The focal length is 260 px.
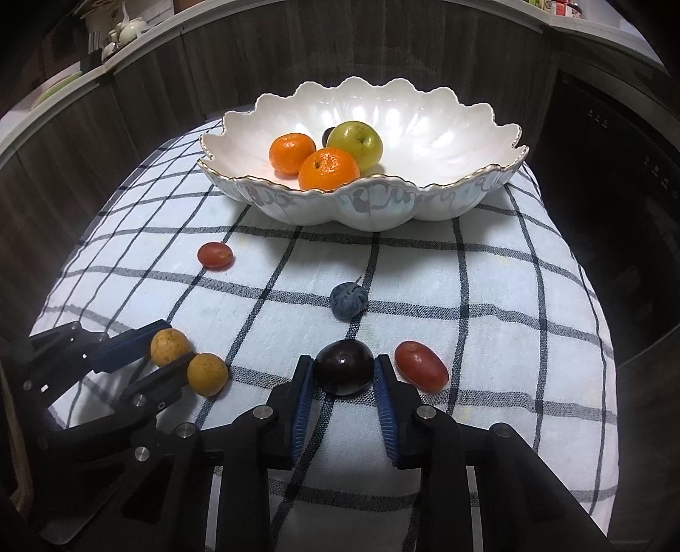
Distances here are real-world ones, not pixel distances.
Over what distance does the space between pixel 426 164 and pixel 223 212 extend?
0.657 feet

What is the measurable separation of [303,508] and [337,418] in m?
0.050

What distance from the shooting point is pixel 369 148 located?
0.618 feet

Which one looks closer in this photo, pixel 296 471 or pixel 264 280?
pixel 296 471

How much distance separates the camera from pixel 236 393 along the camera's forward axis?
0.123 m

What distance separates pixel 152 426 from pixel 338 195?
137 mm

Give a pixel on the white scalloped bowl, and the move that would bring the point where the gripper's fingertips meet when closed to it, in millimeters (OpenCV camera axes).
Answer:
(361,208), offset (8, -78, -3)

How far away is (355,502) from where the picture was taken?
90 millimetres

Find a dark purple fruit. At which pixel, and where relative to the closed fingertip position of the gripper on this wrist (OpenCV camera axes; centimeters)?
(343,367), offset (-0.1, -0.4, -2.1)

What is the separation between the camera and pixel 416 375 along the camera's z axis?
4.56 inches

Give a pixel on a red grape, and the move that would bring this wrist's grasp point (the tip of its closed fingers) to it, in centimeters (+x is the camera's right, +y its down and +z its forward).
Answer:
(216, 255), offset (-9.0, -6.2, 3.7)

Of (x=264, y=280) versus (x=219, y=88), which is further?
(x=219, y=88)

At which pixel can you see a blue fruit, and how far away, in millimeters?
(349, 300), 141 millimeters

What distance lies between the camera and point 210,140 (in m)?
0.180

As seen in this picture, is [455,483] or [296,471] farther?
[296,471]

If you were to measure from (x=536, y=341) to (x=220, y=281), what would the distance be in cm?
21.0

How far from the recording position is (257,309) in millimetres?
153

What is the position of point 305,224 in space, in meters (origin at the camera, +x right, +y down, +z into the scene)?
(-0.024, -0.042, 0.160)

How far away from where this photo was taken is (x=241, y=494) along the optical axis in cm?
4.5

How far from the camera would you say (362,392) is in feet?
0.399

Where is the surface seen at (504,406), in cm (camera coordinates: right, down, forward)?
(8.3, 5.9, 10.7)
